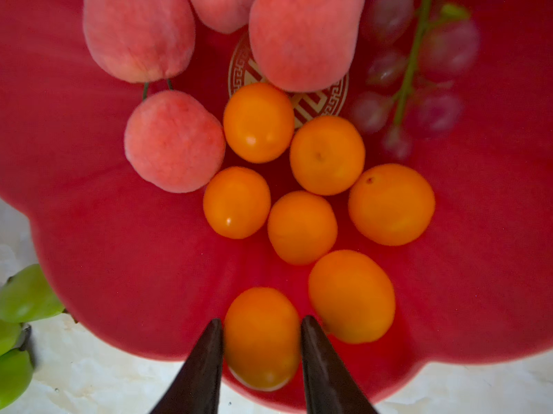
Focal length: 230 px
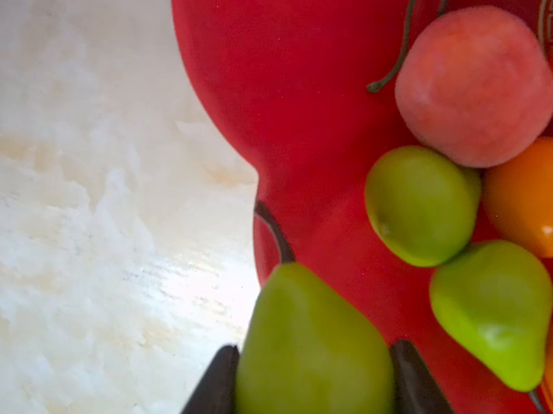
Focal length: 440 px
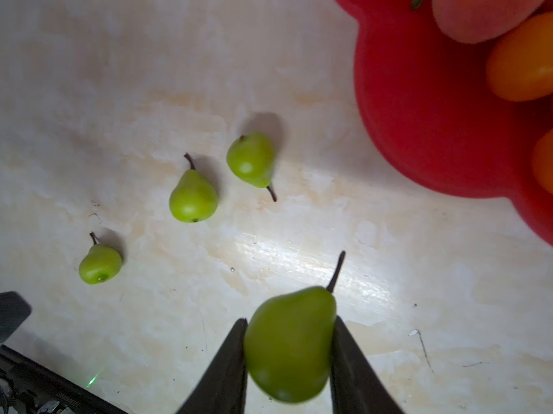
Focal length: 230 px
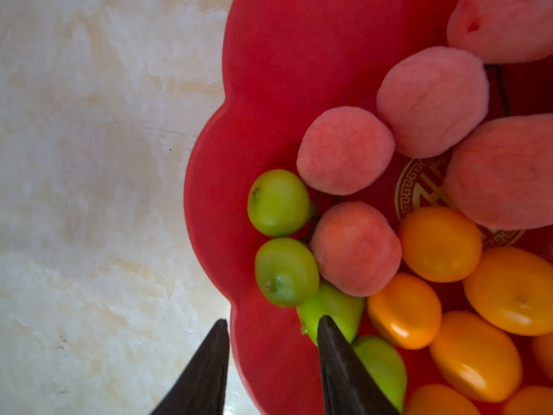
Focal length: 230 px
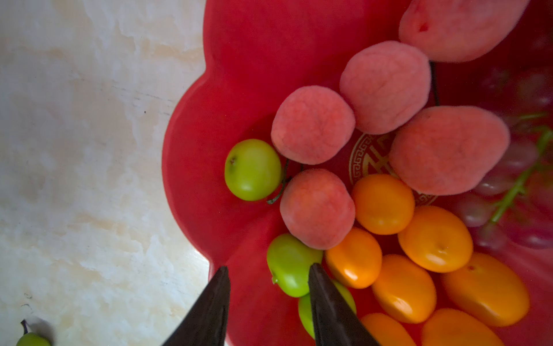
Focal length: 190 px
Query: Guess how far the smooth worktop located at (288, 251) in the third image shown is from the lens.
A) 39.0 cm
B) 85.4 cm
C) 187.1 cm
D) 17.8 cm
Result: D
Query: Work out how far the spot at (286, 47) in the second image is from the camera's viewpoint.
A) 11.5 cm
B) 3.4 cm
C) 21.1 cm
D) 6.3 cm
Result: A
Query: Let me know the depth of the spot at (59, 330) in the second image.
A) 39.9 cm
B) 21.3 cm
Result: B
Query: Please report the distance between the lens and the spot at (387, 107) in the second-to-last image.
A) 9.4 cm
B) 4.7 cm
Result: A
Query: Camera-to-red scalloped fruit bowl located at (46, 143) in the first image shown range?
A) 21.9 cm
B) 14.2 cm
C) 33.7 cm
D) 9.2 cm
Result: D
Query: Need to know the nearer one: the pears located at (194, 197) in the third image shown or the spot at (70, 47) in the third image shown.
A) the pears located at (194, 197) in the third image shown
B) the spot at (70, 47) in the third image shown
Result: A
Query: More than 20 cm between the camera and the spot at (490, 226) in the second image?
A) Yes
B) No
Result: B
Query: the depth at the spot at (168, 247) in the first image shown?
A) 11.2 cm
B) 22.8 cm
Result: A
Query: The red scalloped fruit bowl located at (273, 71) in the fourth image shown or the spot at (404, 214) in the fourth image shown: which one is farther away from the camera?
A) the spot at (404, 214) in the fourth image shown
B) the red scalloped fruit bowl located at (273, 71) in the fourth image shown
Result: A
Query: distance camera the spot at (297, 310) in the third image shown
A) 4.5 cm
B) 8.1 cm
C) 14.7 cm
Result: B
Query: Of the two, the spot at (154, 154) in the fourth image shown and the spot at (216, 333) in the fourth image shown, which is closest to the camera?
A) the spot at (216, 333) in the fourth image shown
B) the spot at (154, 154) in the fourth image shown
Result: A
